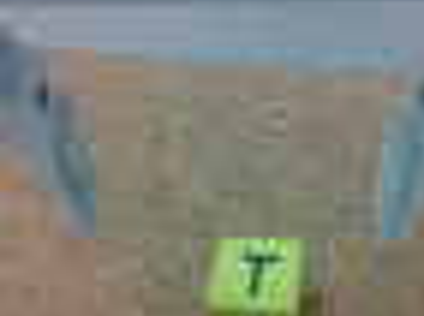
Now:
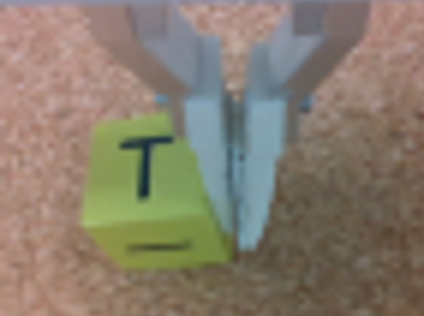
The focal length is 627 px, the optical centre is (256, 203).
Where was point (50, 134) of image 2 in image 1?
[61, 243]
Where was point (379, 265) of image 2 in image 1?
out of view
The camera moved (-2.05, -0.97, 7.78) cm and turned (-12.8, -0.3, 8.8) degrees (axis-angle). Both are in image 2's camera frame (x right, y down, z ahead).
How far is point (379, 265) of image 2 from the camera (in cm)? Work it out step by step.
Same point in image 1: out of view, so can't triangulate
Depth ~ 18.3 cm
